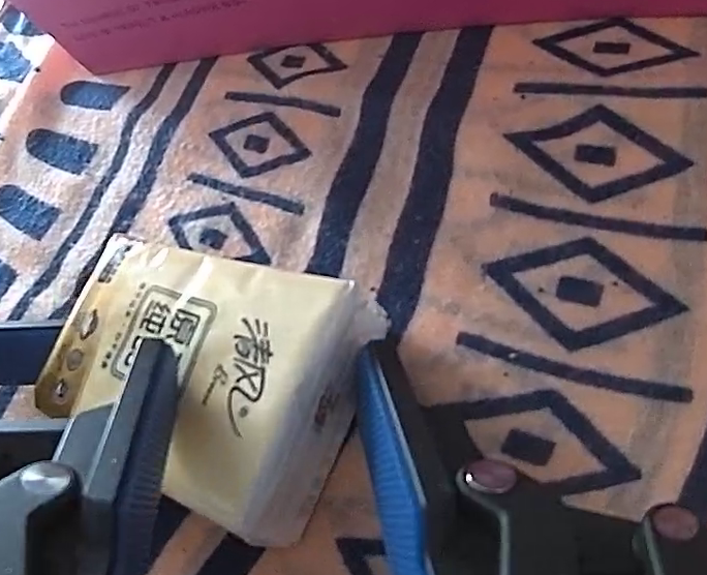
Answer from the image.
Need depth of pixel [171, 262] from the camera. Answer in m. 0.139
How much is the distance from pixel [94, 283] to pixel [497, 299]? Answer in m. 0.095
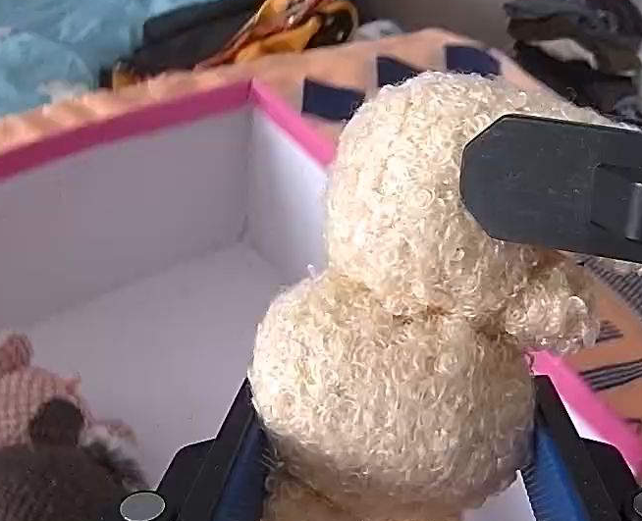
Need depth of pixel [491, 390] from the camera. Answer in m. 0.095
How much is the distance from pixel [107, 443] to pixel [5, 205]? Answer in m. 0.127
